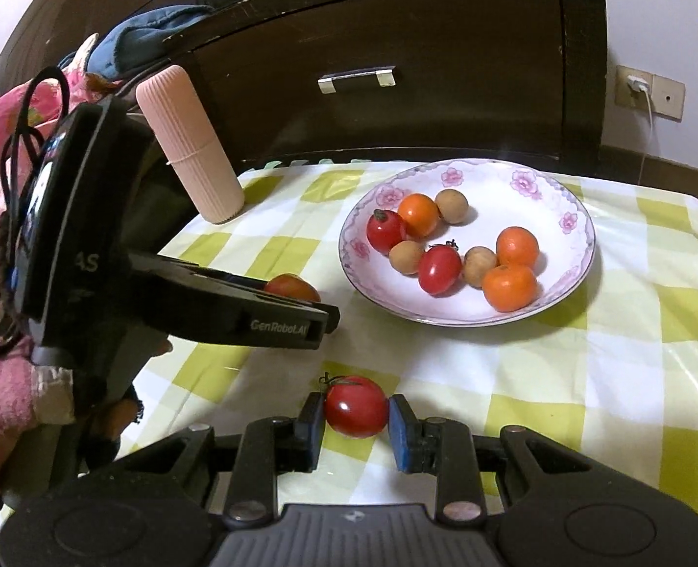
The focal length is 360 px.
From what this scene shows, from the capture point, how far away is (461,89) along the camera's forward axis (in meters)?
0.348

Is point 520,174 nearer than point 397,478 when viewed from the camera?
No

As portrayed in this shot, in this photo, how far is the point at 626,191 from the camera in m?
0.259

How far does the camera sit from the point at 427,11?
0.292 metres

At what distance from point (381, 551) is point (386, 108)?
1.422 ft

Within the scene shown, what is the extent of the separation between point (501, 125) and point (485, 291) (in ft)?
0.836

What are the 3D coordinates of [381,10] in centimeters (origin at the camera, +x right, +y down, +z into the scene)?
(3.3, -29.0, 30.5)

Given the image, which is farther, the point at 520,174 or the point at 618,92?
the point at 618,92

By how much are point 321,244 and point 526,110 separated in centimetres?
26.8

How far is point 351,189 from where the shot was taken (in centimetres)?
37.1

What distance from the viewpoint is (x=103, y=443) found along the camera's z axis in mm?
141

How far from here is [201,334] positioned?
12.8cm

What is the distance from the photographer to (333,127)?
17.36 inches

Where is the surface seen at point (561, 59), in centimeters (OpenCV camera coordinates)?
(21.2, -23.4, 27.3)

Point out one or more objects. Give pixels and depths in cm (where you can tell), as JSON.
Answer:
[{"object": "small red tomato", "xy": [357, 409], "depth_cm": 13.2}, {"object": "metal drawer handle", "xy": [356, 79], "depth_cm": 36.6}, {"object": "flowered white plate", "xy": [571, 208], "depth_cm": 23.1}, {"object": "pink ribbed cylinder", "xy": [189, 150], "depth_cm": 33.4}, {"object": "wall socket", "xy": [637, 83]}]

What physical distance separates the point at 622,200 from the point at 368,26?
1.006 feet

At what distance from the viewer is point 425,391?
0.667 ft

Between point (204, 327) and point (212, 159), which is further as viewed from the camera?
point (212, 159)
